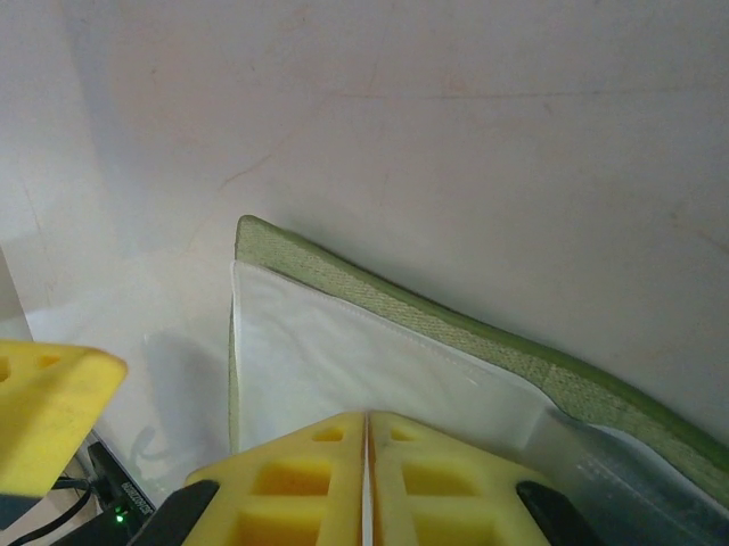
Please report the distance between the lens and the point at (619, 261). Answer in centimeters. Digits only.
6.2
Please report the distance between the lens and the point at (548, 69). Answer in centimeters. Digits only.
6.1
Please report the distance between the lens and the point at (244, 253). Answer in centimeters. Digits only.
12.4
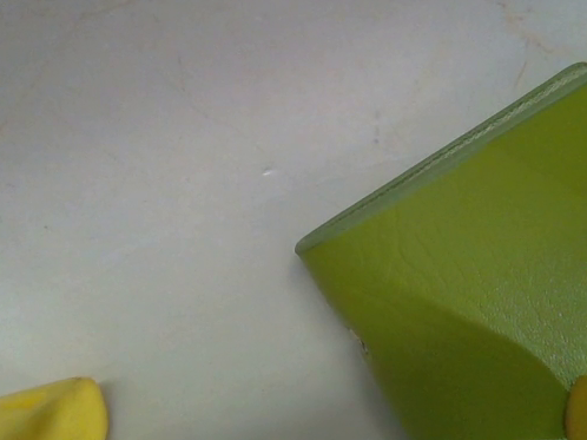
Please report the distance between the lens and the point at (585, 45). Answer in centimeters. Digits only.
9.8
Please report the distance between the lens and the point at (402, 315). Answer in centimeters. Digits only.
8.3
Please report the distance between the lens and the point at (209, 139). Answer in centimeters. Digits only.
9.7
